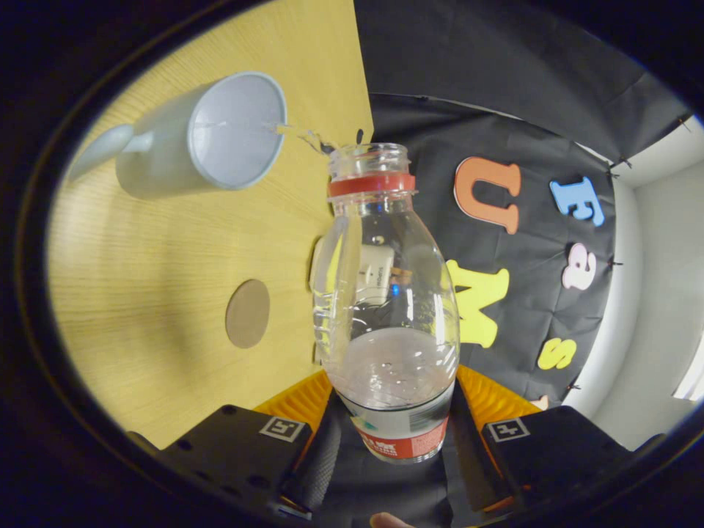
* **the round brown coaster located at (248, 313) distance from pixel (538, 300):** 101.2cm.
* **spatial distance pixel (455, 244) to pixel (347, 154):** 78.2cm.
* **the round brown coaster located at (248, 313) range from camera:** 33.6cm.
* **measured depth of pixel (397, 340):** 8.0cm.
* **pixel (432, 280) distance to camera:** 8.2cm.
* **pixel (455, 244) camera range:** 77.6cm.
